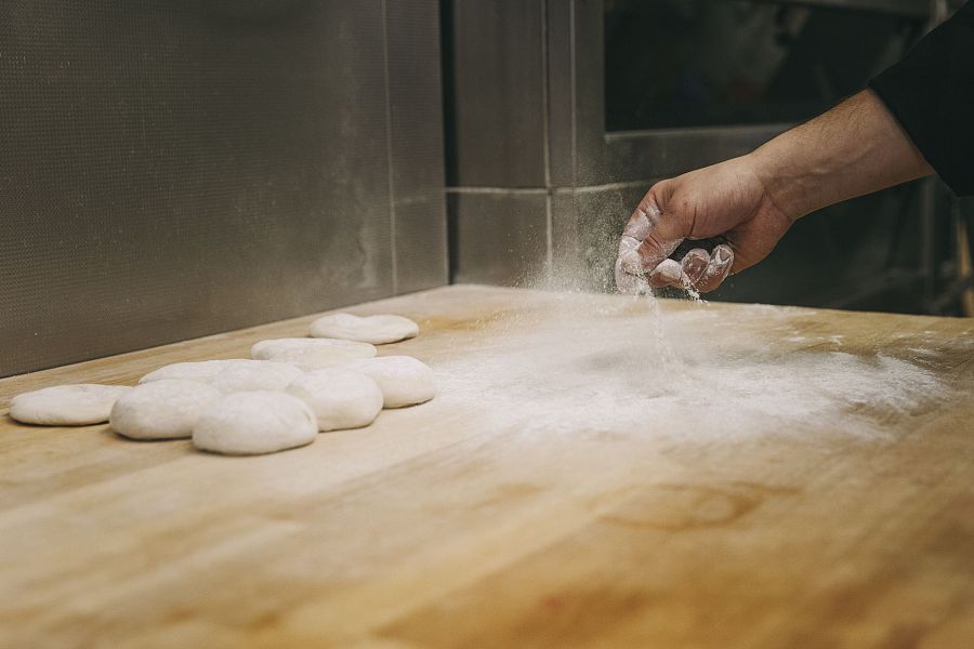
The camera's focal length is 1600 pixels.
### How much distance lies between point <23, 243> and the dough ball seen at <254, 424>, point to point?
around 1.4 feet

### Estimate the camera's range to the dough ball seen at <254, 424>.
around 4.1 feet

### Which one is more distant from the lens: point <294, 201> or point <23, 243>?
point <294, 201>

### I need to know: is point <7, 251> over 12 feet from the camera? Return a boolean.
false

